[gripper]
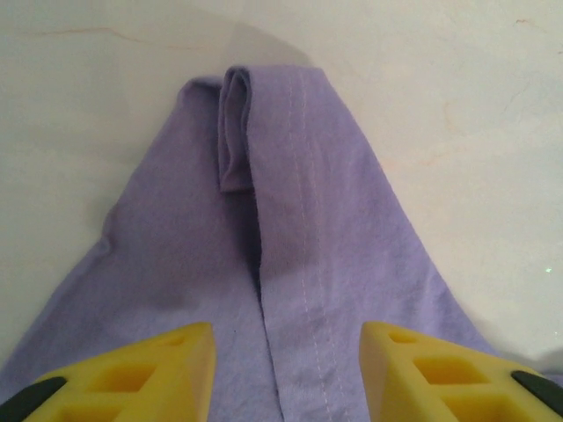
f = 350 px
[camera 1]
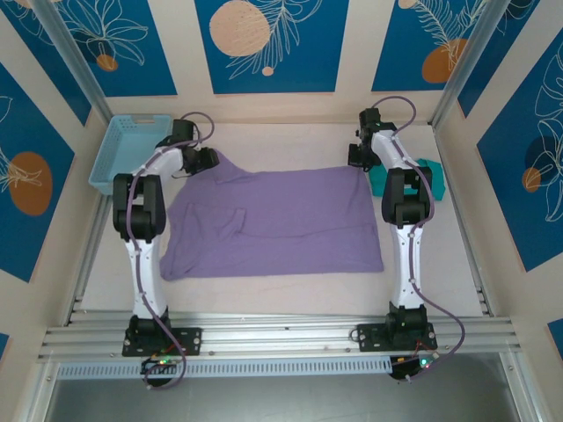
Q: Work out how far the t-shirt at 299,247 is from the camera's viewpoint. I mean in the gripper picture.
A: 4.8 inches
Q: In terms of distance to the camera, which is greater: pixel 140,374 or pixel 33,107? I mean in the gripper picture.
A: Pixel 33,107
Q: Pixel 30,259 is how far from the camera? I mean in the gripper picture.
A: 3.7 inches
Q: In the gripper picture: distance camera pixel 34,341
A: 3.7 inches
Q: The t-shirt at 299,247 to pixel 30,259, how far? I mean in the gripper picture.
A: 3.2 inches
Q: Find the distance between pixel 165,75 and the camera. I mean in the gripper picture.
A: 4.2 inches
